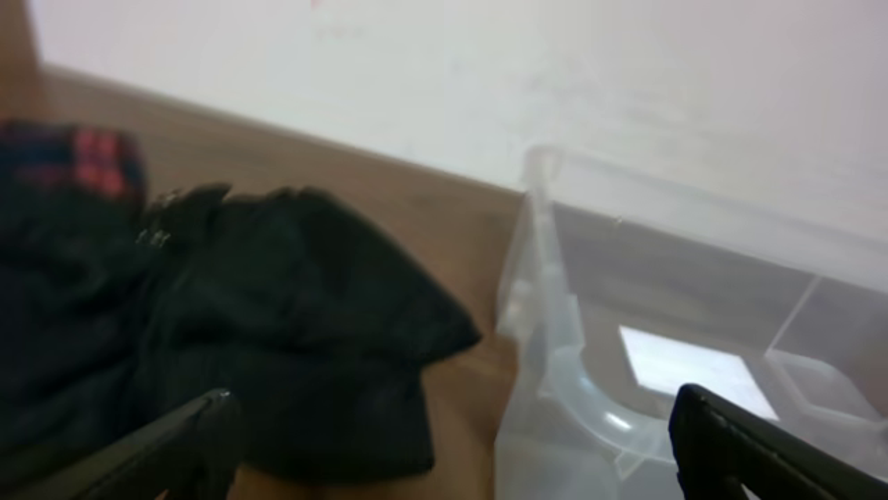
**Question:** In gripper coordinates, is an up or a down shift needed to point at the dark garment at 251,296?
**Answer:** down

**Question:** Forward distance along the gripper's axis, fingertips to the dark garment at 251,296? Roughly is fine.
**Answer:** about 13cm

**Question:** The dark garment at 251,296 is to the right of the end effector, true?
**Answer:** no

